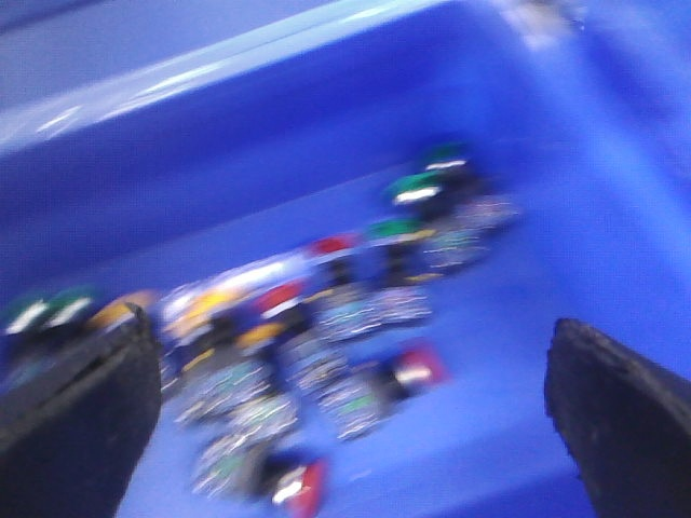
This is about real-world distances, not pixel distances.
[INFO] the point at (220, 130) → the point at (510, 327) length: 24.4 cm.
[INFO] the point at (381, 173) → the point at (31, 30) length: 41.9 cm.
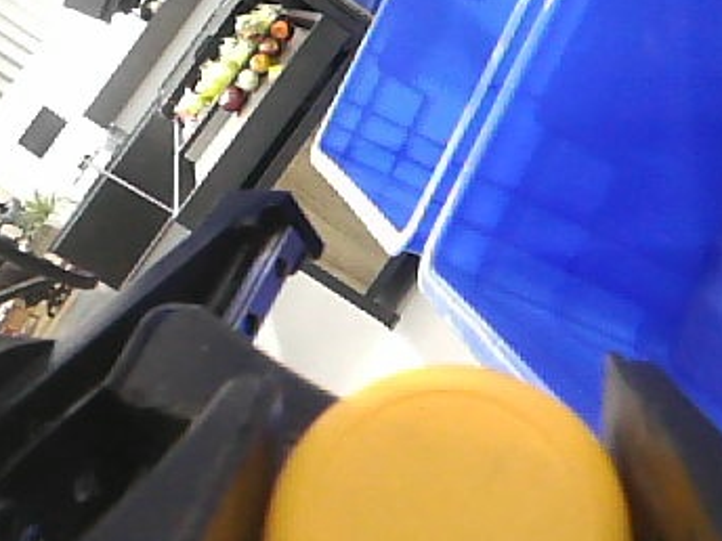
[INFO] the point at (532, 525) → the point at (702, 267) length: 53.3 cm.
[INFO] the point at (662, 344) → the point at (359, 63) length: 48.6 cm.
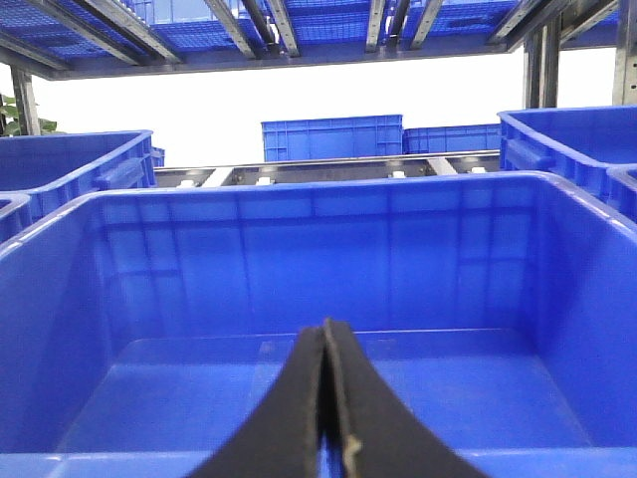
[INFO] the point at (228, 424) → the point at (474, 249) length: 26.7 cm.
[INFO] the point at (92, 76) → the point at (292, 410) length: 223.1 cm.
